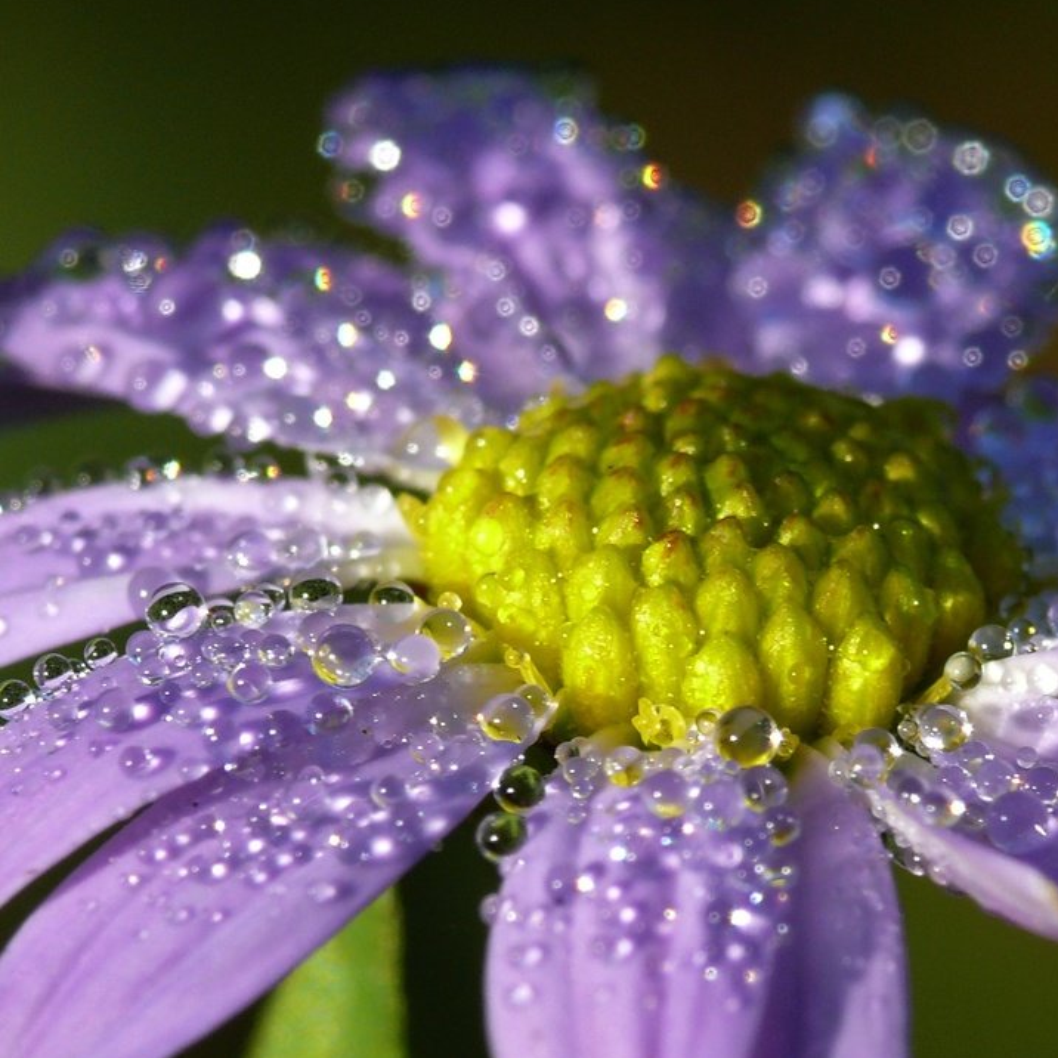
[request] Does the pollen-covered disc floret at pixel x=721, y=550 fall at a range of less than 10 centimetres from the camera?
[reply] yes
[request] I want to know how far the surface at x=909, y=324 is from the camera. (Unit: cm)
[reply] 7.5 centimetres
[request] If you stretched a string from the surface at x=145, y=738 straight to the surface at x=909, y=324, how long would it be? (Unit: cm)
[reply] 3.0 centimetres
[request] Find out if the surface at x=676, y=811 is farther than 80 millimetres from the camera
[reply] no
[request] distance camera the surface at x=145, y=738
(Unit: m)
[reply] 0.051 metres
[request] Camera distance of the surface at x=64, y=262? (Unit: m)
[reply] 0.068 metres
